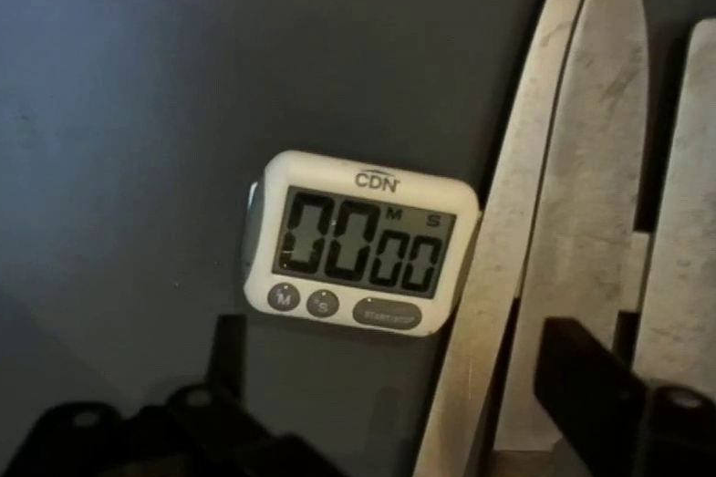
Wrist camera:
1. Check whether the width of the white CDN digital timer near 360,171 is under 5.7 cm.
no
